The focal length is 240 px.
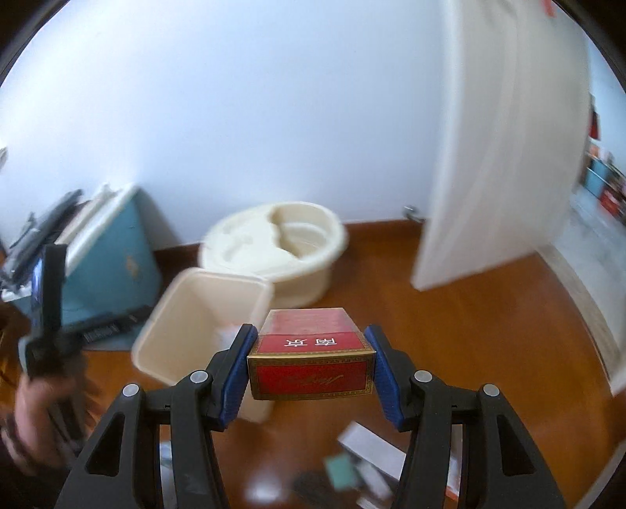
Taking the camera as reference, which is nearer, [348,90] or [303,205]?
[348,90]

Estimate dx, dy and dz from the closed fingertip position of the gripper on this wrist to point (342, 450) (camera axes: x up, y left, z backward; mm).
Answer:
(-337, -63, -259)

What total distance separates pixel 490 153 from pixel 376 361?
59.8cm

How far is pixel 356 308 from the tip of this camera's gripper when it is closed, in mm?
555

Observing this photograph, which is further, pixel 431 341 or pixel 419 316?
pixel 419 316

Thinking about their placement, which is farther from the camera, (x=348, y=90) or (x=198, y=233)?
(x=198, y=233)

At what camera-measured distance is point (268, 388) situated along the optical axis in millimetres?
92

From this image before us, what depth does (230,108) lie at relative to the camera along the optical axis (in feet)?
1.726

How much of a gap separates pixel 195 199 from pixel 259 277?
471mm

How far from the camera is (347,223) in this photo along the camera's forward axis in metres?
0.830

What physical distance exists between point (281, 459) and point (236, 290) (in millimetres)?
371

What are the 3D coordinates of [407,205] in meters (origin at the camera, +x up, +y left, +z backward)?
(0.225, -0.348, -0.797)

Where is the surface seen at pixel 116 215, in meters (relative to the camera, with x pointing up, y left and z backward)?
(0.143, 0.535, -0.490)

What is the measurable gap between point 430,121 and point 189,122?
0.721 metres

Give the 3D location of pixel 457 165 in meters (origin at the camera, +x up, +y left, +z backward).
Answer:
(0.225, -0.320, -0.420)

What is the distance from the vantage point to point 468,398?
0.062 meters

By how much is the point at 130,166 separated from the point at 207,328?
0.593 m

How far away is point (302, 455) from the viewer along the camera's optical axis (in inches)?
15.19

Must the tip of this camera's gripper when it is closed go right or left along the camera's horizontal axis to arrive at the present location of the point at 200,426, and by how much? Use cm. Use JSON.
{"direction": "left", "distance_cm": 3.2}

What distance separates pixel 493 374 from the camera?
0.445m

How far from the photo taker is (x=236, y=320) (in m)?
0.539

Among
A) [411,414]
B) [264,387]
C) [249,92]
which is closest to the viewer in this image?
[411,414]

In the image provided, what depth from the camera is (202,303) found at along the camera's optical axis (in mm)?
497

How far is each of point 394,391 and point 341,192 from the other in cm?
73.7

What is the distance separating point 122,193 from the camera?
0.564m

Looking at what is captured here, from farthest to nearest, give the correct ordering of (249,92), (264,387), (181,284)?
(249,92), (181,284), (264,387)

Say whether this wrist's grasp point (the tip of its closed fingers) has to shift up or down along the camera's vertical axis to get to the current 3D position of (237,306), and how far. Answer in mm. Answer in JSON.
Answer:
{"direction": "down", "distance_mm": 46}
